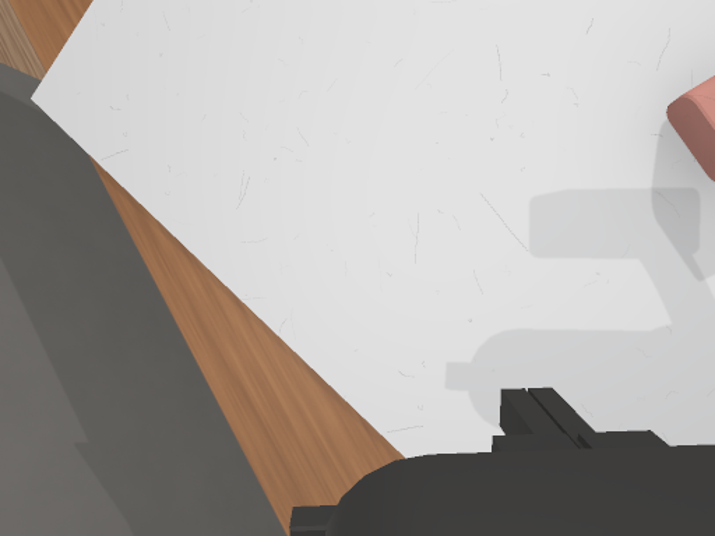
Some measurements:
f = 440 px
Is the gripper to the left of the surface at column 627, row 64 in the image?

Yes

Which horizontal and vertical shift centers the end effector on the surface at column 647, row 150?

Right by 0.063 metres; up by 0.077 metres

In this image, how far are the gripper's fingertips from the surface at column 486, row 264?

~0.066 metres

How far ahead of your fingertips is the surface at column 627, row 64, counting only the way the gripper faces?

~0.060 metres

